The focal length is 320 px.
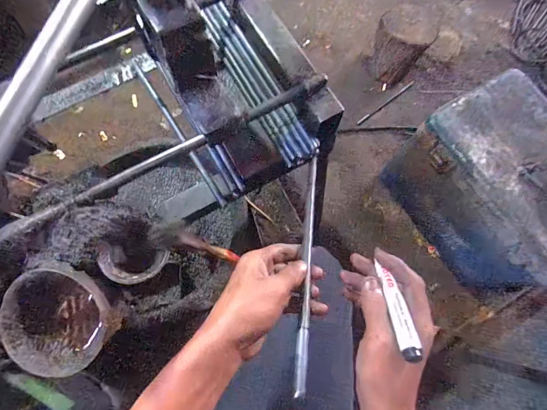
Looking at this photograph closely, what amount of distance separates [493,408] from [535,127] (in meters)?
0.663

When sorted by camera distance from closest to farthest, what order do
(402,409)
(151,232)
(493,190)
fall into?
(402,409)
(151,232)
(493,190)

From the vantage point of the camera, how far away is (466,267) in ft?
3.018

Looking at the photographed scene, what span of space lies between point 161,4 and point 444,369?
39.57 inches

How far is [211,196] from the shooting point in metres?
0.481

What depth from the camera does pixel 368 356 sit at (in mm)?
289

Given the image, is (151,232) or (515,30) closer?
(151,232)

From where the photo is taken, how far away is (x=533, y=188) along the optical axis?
30.87 inches

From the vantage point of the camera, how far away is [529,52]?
1.345m

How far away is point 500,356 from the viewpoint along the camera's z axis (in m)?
0.851

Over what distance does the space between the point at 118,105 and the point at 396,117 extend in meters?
1.097

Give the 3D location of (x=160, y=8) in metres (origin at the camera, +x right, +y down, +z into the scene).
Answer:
(-0.117, -0.203, 0.324)

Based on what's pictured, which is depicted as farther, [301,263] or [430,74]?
[430,74]

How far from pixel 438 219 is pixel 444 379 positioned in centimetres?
40.7

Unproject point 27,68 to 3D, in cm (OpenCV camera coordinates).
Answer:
(-15.7, -8.7, 19.7)

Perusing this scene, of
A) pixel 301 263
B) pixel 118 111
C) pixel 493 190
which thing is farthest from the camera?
pixel 118 111

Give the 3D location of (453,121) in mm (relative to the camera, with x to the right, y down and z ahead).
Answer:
(454, -211, 835)

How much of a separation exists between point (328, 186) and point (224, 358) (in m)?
0.964

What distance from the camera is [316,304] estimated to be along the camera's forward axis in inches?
13.04

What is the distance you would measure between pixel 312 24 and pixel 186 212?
3.920 feet

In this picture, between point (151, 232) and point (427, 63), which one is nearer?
point (151, 232)

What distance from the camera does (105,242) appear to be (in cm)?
39.9

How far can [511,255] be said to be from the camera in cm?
79.7
